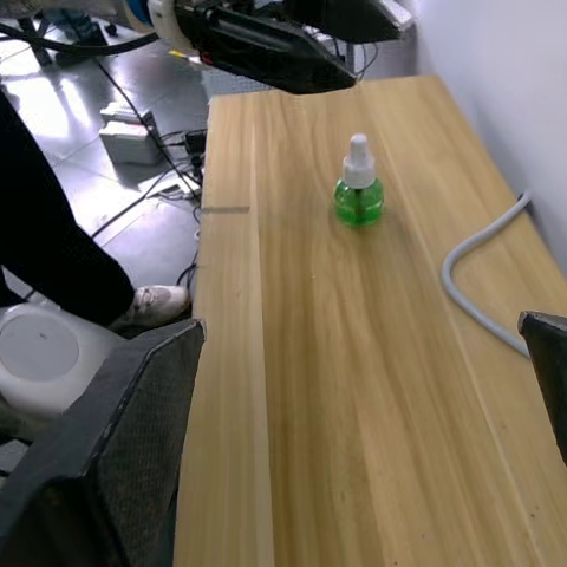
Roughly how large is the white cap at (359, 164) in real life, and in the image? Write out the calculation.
True size ≈ 4.5 cm
Edges: (359, 134), (359, 188)
Apparent size = 188 − 134 = 54 px
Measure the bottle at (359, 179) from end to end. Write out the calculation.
True size ≈ 8.2 cm
Edges: (359, 134), (359, 226)
Apparent size = 226 − 134 = 92 px
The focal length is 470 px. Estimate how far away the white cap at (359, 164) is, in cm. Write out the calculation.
Distance = focal length × true size ÷ apparent size = 470 × 4.5 ÷ 54 = 39.2 cm
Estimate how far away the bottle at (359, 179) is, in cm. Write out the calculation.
Distance = focal length × true size ÷ apparent size = 470 × 8.2 ÷ 92 = 41.9 cm
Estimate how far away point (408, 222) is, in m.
0.424
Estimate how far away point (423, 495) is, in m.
0.268
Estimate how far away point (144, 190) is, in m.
1.480
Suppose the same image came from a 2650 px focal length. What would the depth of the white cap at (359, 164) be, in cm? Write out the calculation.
Distance = focal length × true size ÷ apparent size = 2650 × 4.5 ÷ 54 = 220.8 cm
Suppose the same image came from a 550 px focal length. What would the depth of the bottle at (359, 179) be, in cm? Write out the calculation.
Distance = focal length × true size ÷ apparent size = 550 × 8.2 ÷ 92 = 49.0 cm
